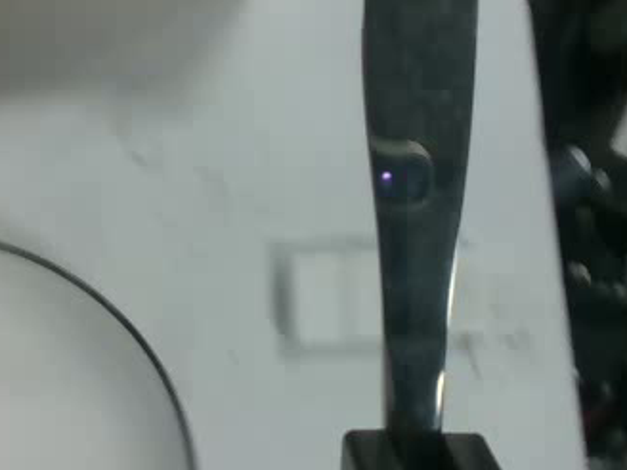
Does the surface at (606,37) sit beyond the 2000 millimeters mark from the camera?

no

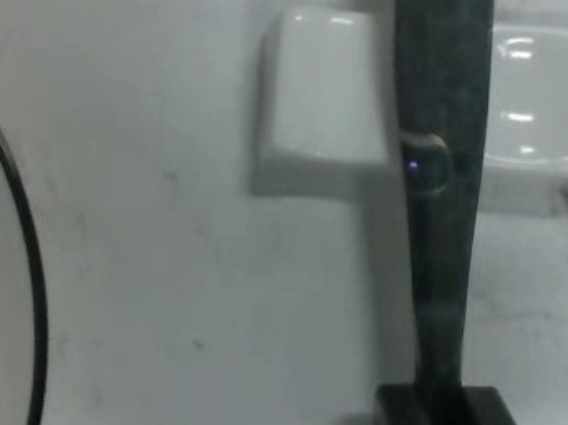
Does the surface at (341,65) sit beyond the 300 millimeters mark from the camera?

no

